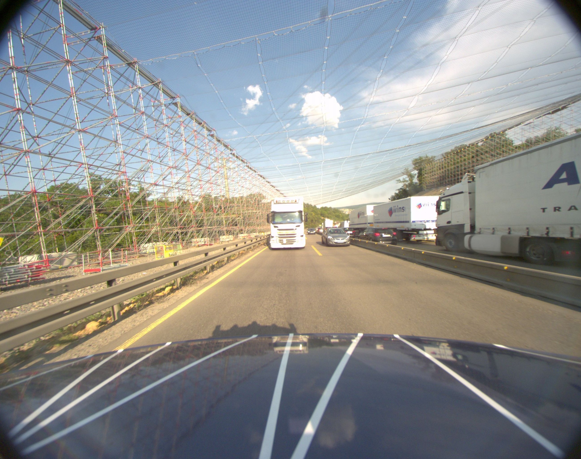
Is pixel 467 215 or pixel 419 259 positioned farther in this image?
pixel 467 215

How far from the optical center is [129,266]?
11.9 metres

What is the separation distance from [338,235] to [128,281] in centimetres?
1438

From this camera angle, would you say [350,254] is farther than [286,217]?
No

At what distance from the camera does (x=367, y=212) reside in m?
24.5

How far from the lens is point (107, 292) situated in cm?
351

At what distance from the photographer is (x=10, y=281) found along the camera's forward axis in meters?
6.66

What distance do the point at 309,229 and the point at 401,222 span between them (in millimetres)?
32888

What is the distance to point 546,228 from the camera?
667cm

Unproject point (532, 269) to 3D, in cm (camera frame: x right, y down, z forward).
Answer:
(830, 128, 704)

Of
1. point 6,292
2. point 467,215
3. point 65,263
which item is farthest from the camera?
point 65,263

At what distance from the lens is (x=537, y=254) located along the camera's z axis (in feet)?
23.1

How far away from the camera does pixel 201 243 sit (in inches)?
1042

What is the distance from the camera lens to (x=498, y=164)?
26.9 feet

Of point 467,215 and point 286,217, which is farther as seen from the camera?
point 286,217

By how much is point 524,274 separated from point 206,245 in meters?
24.5

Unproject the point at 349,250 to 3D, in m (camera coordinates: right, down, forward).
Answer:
(4.02, 1.26, 14.19)

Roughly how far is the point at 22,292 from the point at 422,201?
832 inches

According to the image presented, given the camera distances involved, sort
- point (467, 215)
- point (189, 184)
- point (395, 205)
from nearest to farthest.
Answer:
point (467, 215) → point (395, 205) → point (189, 184)

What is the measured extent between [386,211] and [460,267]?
46.8ft

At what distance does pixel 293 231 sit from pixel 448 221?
364 inches

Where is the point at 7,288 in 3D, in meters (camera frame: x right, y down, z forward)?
(-9.22, 1.84, 6.62)

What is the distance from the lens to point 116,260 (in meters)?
13.0
